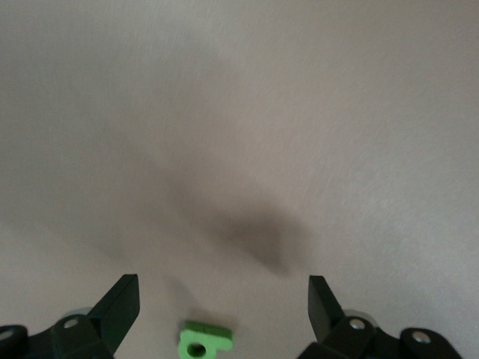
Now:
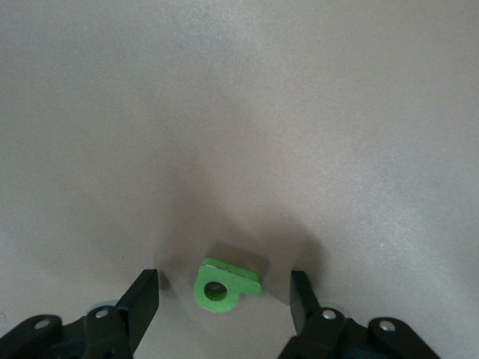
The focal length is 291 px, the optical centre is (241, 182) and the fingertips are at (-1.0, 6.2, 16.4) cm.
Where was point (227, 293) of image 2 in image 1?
[205, 351]
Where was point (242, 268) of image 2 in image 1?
[216, 327]
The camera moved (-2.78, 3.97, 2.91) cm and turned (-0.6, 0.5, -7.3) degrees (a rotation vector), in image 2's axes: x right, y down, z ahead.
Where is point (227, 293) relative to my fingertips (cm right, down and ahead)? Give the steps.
Match in image 1: (205, 351)
Lens distortion: small
Corrected for the turn = (205, 351) rotated by (0.6, -0.5, 7.3) degrees = (182, 341)
Disparity in y = 341 − 293 = 48 px
Pixels from centre = 341 − 182 = 159 px
Depth = (focal length × move down − pixels from centre × move ahead) / disparity = (291 × 3.97 − 159 × 2.91) / 48 = (1155.27 − 462.69) / 48 = 692.58 / 48 = 14.4 cm
Right of the camera = (x − centre x) × depth / focal length = (227 − 241) × 14.4 / 291 = -0.7 cm
Down from the camera = (y − centre y) × depth / focal length = (293 − 182) × 14.4 / 291 = 5.5 cm
Offset = (right, down, depth) − fingertips = (-0.7, 5.5, 14.4) − (-1.0, 6.2, 16.4) = (0.3, -0.7, -2.0) cm
Would closing now pinch that exact spot? yes
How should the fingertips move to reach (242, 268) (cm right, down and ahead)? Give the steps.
Match in image 1: (216, 327)
Lens distortion: small
Corrected for the turn = (216, 327) rotated by (0.6, -0.5, 7.3) degrees = (196, 319)
Disparity in y = 319 − 268 = 51 px
Pixels from centre = 319 − 182 = 137 px
Depth = (focal length × move down − pixels from centre × move ahead) / disparity = (291 × 3.97 − 137 × 2.91) / 51 = (1155.27 − 398.67) / 51 = 756.6 / 51 = 14.8 cm
Right of the camera = (x − centre x) × depth / focal length = (242 − 241) × 14.8 / 291 = 0.1 cm
Down from the camera = (y − centre y) × depth / focal length = (268 − 182) × 14.8 / 291 = 4.4 cm
Offset = (right, down, depth) − fingertips = (0.1, 4.4, 14.8) − (-1.0, 6.2, 16.4) = (1.1, -1.8, -1.6) cm
Would closing now pinch that exact spot? no
